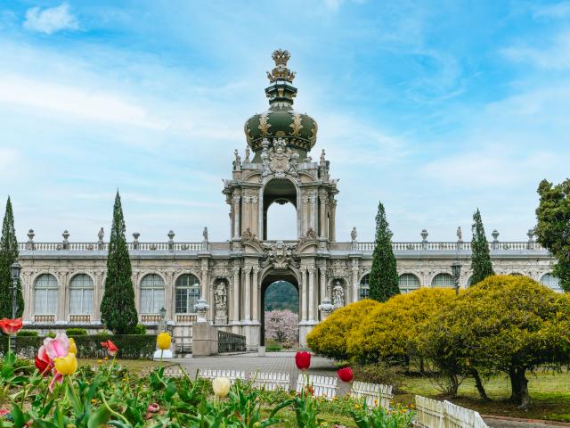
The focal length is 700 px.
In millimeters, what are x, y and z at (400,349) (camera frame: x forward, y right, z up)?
(27469, 4538, -5309)

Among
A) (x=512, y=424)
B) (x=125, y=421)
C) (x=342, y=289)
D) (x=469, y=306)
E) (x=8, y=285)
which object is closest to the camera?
(x=125, y=421)

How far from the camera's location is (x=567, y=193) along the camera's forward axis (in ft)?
119

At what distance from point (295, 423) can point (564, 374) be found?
63.3 feet

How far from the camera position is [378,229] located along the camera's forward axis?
47812 millimetres

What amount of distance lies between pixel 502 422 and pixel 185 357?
23517 millimetres

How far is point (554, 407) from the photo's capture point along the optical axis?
17.7 m

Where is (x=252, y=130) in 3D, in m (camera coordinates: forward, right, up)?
(57.88, -2.69, 6.90)

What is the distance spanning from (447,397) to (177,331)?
32.4 meters

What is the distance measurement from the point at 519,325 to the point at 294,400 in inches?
448

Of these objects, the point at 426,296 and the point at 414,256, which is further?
the point at 414,256

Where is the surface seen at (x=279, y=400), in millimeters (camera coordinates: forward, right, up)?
(16531, -137, -4418)

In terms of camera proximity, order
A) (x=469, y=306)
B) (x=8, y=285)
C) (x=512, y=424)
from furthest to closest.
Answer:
(x=8, y=285), (x=469, y=306), (x=512, y=424)

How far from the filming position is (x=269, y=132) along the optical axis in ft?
187

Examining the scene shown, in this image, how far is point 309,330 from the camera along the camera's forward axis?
4988 centimetres

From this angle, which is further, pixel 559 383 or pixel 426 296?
pixel 426 296

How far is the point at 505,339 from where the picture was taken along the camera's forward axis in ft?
55.3

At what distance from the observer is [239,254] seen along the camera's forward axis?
52.3 m

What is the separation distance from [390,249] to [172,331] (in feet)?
53.4

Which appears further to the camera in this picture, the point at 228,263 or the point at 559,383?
the point at 228,263

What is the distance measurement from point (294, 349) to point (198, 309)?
19.9 meters

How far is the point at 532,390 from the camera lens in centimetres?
2173

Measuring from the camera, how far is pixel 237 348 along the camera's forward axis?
156 ft
